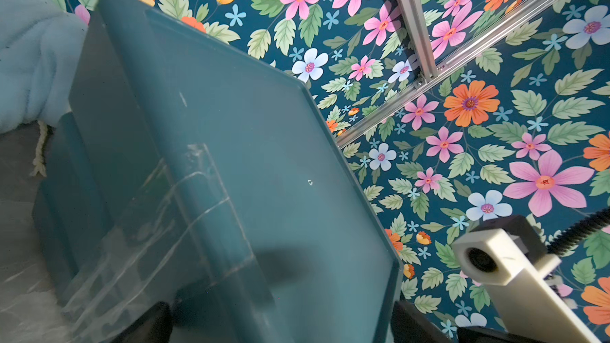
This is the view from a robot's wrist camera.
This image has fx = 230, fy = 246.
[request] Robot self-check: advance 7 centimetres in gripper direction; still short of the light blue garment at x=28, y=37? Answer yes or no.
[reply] Yes.
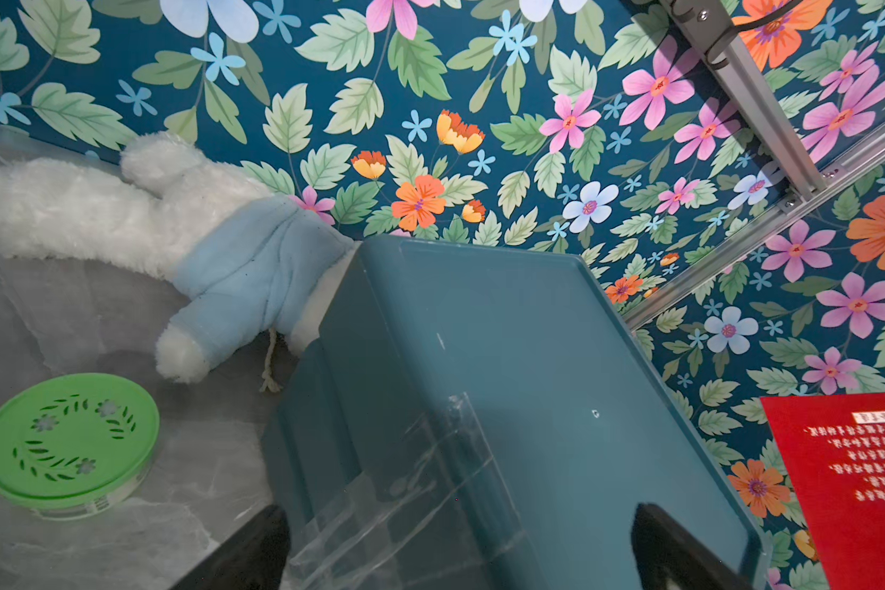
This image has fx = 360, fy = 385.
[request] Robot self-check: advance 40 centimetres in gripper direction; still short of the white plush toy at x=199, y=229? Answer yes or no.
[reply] No.
